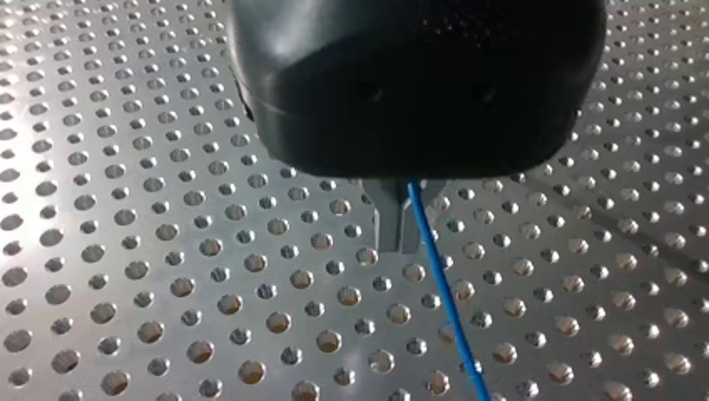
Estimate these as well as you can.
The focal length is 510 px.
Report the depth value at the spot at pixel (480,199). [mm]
Approximately 230 millimeters.
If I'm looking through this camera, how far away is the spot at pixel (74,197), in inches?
Approximately 8.6 inches.
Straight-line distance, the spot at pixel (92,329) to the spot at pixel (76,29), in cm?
Approximately 19.9 centimeters.
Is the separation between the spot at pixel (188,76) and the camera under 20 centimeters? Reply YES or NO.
NO.
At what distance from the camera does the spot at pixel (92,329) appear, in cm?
Approximately 18.2 centimeters.
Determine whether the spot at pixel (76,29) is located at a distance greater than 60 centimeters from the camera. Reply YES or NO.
NO.
